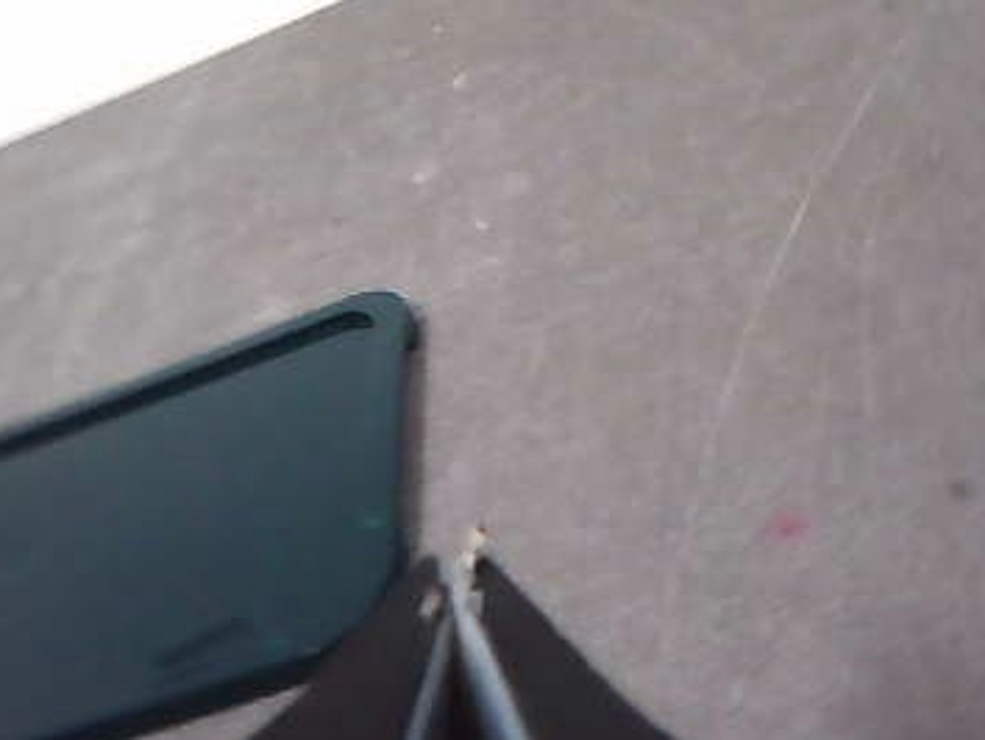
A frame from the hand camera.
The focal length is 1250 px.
Which way is the dark tray located at column 73, row 560 from the gripper, left or right?

left

Robot self-check: advance 18 cm in gripper direction; still short of the dark tray located at column 73, row 560?

yes

